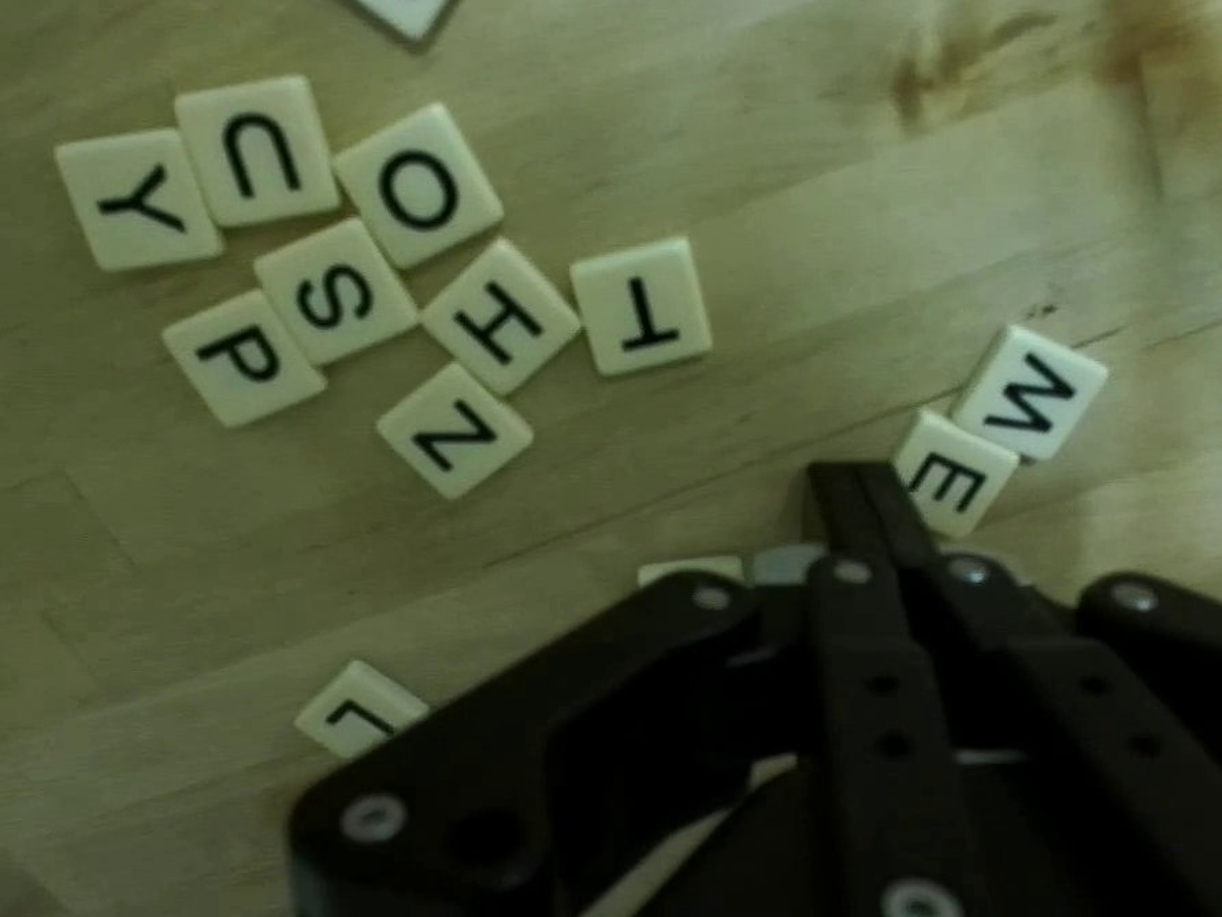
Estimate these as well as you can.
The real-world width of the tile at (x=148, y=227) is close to 1.9 cm.
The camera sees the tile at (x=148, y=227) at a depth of 14.7 cm.
